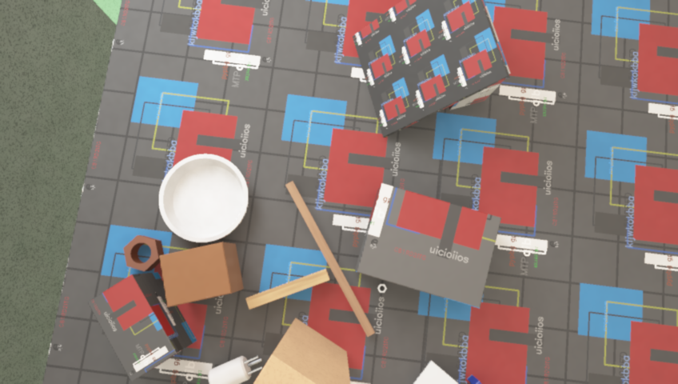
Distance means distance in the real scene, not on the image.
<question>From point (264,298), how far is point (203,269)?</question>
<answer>8 cm</answer>
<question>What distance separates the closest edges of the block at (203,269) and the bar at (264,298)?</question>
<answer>1 cm</answer>
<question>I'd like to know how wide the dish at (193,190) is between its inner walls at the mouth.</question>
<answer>10 cm</answer>
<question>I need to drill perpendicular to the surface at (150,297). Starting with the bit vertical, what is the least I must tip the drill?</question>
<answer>90 degrees</answer>
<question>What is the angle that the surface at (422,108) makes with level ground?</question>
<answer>44 degrees</answer>
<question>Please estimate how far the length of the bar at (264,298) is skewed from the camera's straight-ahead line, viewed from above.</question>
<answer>67 degrees</answer>
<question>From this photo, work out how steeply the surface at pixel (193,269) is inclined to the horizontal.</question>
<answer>0 degrees</answer>
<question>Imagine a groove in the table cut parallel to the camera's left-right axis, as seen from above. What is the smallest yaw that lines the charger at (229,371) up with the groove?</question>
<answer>23 degrees</answer>
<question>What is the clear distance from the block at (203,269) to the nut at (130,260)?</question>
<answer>2 cm</answer>
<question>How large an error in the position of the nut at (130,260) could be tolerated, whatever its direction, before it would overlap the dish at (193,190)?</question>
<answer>2 cm</answer>
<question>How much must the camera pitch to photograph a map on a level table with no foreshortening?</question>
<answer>8 degrees</answer>
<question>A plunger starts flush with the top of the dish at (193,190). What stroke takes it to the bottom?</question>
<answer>2 cm</answer>
